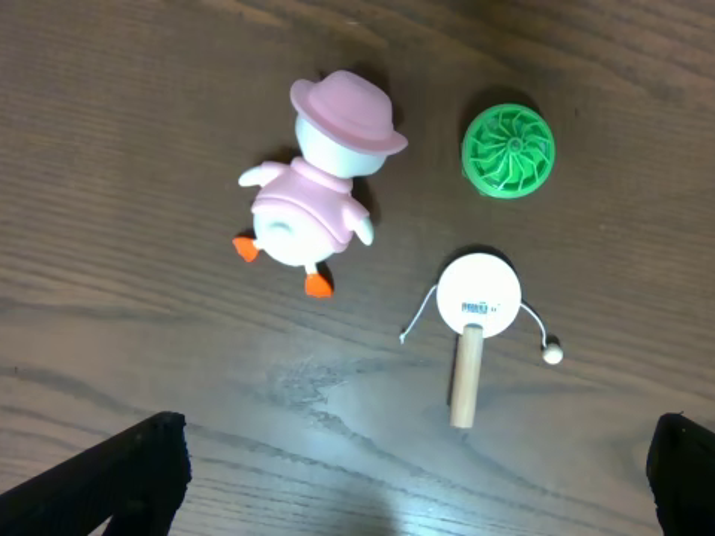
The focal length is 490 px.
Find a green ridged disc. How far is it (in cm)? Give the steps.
Pixel: (510, 152)
Edge pixels: (507, 103), (507, 198)
Span in pixels = 198 - 103 = 95 px
Physical span ≈ 5.2 cm
Depth = focal length × physical span / span in pixels = 490 × 5.2 / 95 = 26.8 cm
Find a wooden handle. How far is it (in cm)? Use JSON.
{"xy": [466, 380], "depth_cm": 28.1}
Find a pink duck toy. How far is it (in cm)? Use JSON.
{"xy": [322, 185], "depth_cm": 25.1}
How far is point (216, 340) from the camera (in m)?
0.293
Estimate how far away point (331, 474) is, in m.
0.299
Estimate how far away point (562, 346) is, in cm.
29.9
